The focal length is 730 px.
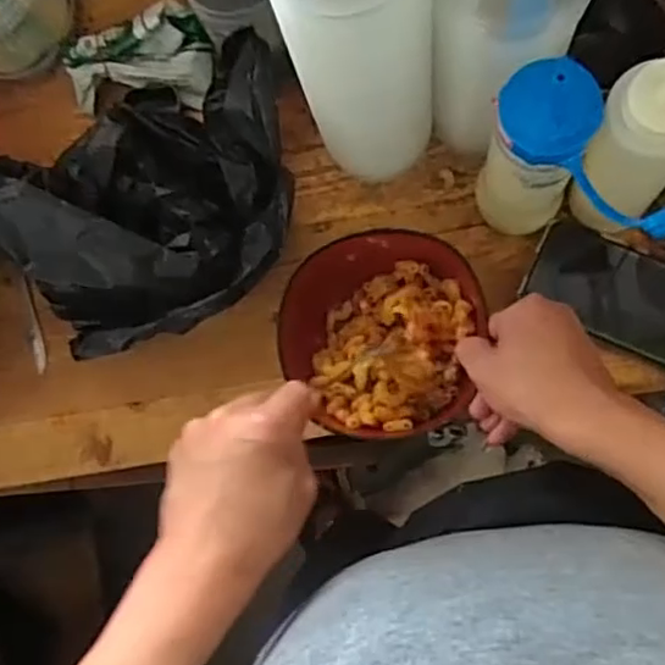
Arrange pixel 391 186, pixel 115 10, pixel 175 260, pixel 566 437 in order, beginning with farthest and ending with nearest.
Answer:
pixel 115 10, pixel 391 186, pixel 175 260, pixel 566 437

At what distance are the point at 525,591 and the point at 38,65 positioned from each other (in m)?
0.603

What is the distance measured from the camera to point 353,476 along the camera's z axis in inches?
53.60

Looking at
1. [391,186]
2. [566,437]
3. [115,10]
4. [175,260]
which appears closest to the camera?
[566,437]

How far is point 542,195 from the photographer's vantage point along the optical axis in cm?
55.8

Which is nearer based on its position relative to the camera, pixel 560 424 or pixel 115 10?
pixel 560 424

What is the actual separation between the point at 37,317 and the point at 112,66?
0.224 metres

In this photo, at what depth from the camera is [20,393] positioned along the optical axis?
2.081 ft

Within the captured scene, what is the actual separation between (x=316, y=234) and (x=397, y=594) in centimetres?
35.2

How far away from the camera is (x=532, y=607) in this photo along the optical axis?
294mm

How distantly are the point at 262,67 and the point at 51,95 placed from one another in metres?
0.274

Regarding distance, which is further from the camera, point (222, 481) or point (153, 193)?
point (153, 193)

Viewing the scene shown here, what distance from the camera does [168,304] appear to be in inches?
22.16

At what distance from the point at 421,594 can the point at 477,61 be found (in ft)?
1.109

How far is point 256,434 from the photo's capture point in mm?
392

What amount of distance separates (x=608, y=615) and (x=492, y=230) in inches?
14.54

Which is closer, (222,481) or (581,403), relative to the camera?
(222,481)

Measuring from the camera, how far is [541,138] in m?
0.432

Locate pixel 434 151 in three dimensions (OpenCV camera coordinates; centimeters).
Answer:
(8.6, -15.1, 61.4)

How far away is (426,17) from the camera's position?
0.438m

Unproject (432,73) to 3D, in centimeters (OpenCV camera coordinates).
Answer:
(7.1, -18.3, 52.2)

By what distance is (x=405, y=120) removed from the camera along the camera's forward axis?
0.554 m

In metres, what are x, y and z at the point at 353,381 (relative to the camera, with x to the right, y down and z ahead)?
(0.016, 0.038, 0.567)
